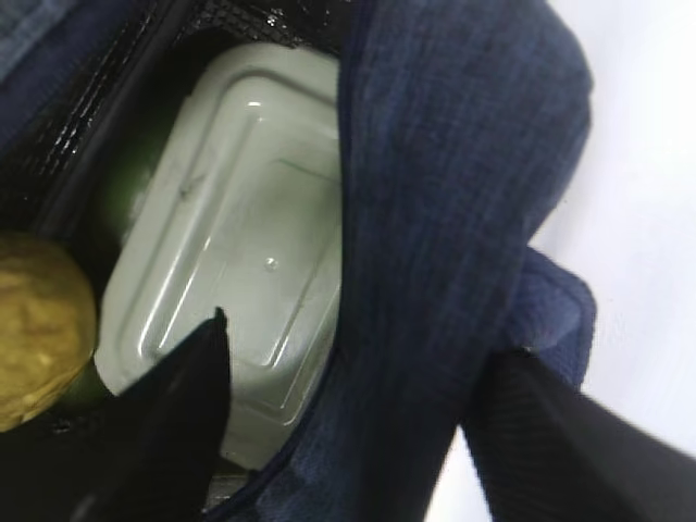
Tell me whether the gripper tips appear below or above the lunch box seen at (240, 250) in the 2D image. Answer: Below.
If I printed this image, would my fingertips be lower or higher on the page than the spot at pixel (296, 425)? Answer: Higher.
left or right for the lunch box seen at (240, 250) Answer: Left.
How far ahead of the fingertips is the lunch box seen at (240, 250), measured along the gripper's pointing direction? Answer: Roughly 2.5 inches.
